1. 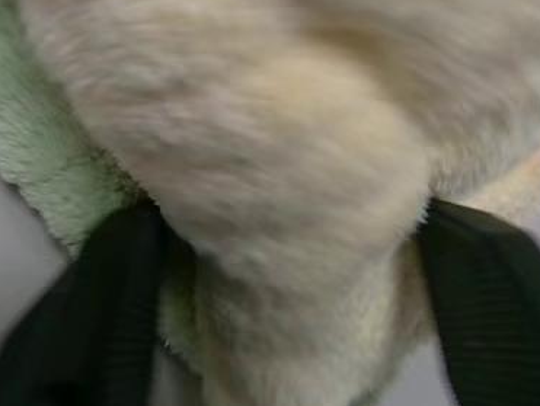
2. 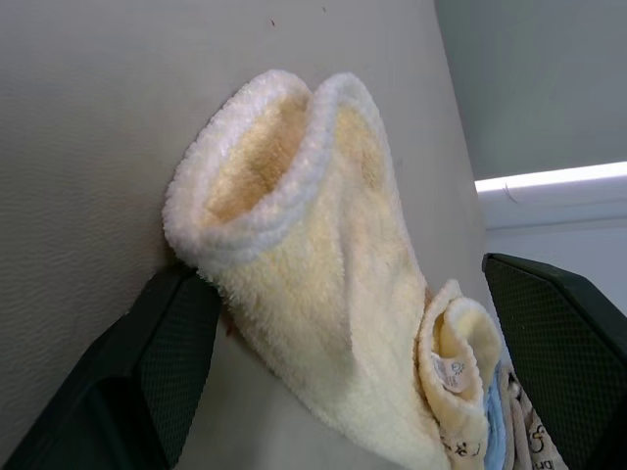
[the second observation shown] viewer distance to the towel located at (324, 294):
0.10m.
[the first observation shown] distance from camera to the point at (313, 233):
0.07m.
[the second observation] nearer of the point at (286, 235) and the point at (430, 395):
The point at (286, 235).
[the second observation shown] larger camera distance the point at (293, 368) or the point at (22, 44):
The point at (293, 368).
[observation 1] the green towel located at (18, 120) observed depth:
0.10m.
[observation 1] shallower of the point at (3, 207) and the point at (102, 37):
The point at (102, 37).
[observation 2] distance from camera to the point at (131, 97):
0.08m.
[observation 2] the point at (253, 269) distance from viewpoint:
0.08m.
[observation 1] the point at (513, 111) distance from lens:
0.08m.
